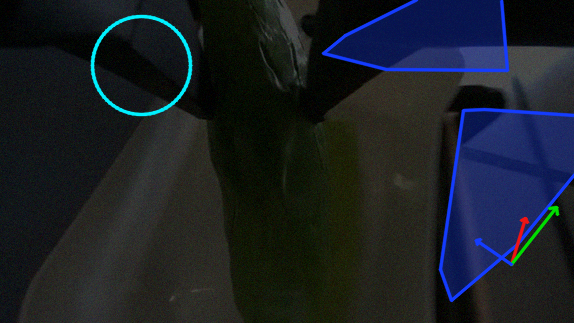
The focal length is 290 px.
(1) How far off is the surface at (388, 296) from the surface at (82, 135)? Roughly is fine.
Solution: 22 cm
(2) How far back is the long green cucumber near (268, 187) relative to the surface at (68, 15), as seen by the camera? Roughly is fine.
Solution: 5 cm
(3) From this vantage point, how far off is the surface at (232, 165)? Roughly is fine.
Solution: 9 cm
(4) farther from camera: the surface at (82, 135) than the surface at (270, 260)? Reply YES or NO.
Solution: YES
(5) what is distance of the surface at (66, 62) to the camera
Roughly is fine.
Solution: 22 cm
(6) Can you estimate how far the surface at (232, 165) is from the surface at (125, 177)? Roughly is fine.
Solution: 13 cm
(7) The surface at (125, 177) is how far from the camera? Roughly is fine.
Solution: 19 cm
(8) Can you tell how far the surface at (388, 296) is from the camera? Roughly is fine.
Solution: 17 cm
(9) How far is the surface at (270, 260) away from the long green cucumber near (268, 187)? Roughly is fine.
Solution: 2 cm
